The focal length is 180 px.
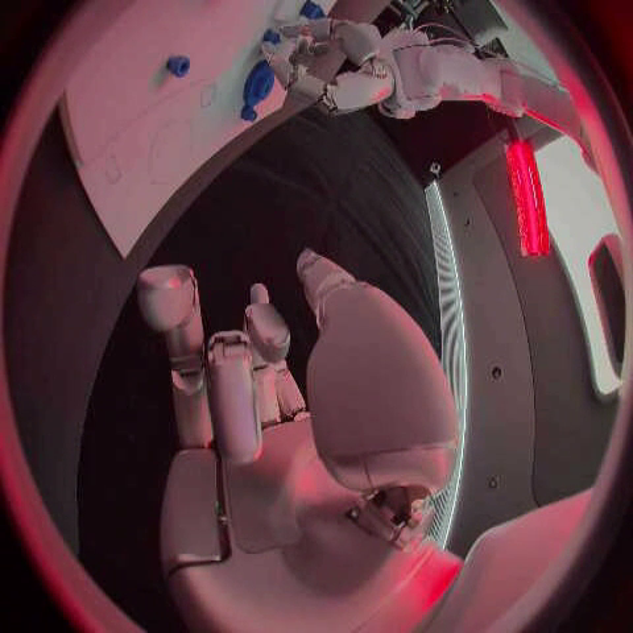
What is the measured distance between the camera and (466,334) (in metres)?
1.510

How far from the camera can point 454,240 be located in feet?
6.445

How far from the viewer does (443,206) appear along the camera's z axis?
229.2 cm
